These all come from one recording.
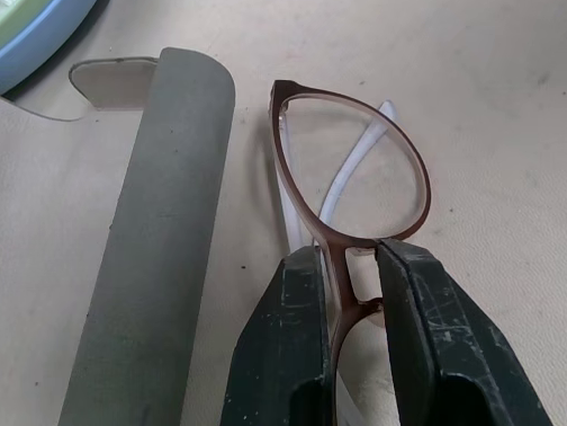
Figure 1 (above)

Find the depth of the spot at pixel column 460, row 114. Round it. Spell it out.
thirteen centimetres

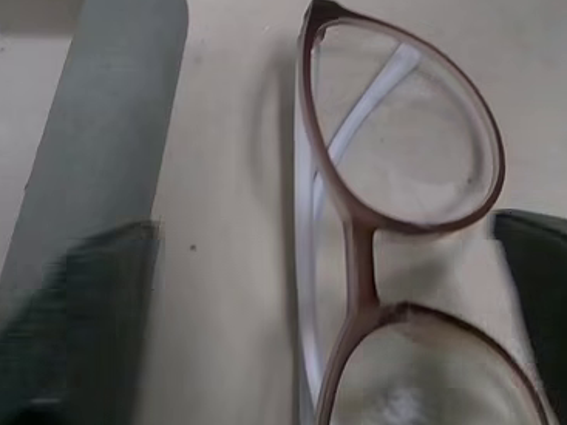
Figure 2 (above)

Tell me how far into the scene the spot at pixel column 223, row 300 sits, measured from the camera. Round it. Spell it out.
thirteen centimetres

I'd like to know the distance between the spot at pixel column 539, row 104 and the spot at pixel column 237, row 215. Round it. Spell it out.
seven centimetres

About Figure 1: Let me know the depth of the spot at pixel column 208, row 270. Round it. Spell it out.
fourteen centimetres

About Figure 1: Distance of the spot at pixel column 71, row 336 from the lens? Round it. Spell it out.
fourteen centimetres

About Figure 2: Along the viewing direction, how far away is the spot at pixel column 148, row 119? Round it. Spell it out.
thirteen centimetres

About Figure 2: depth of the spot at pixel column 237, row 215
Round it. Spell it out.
thirteen centimetres

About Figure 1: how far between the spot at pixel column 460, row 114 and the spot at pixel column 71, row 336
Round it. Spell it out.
fourteen centimetres

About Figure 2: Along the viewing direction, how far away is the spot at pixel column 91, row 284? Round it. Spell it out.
eight centimetres

